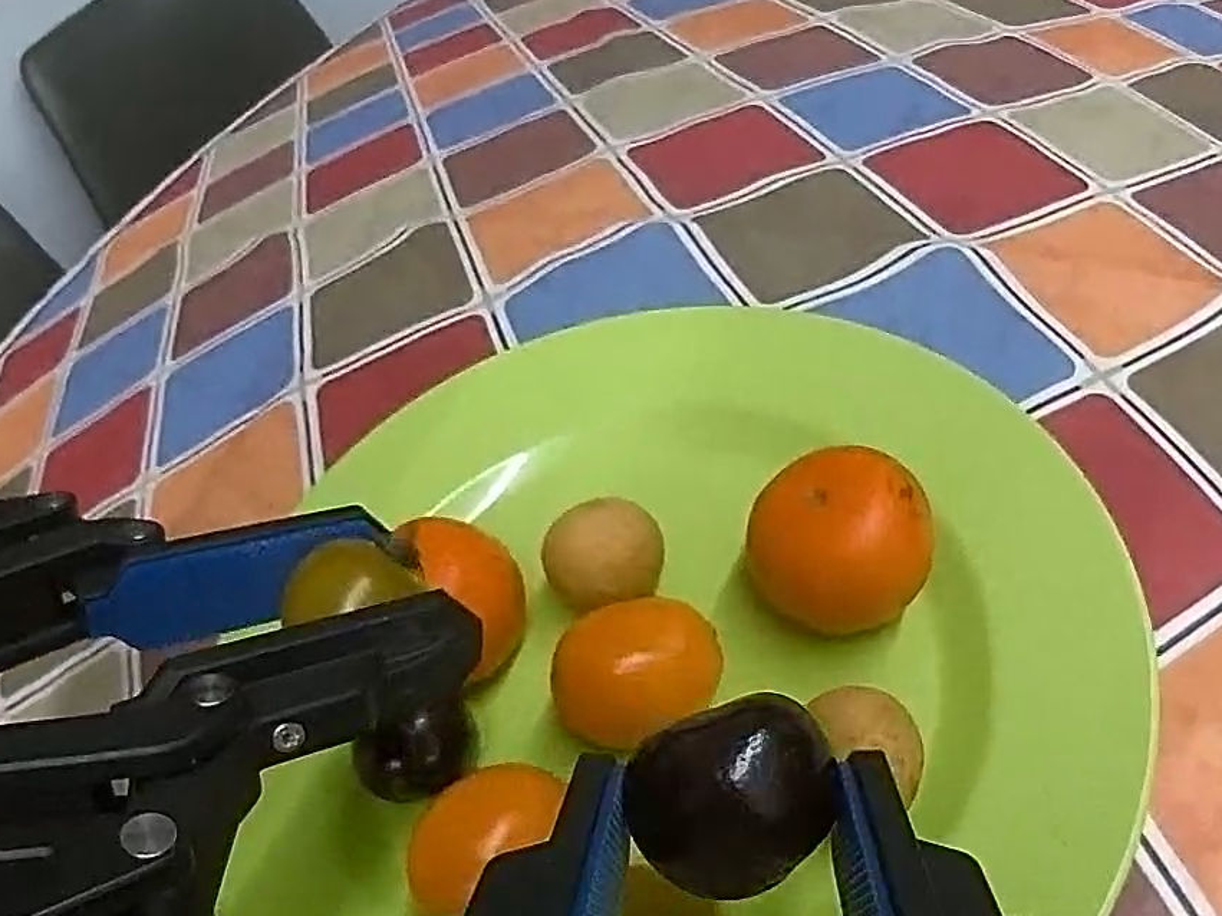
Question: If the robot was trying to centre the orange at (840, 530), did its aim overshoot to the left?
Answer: Yes.

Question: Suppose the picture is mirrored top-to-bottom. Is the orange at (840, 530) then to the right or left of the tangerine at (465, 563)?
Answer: Right.

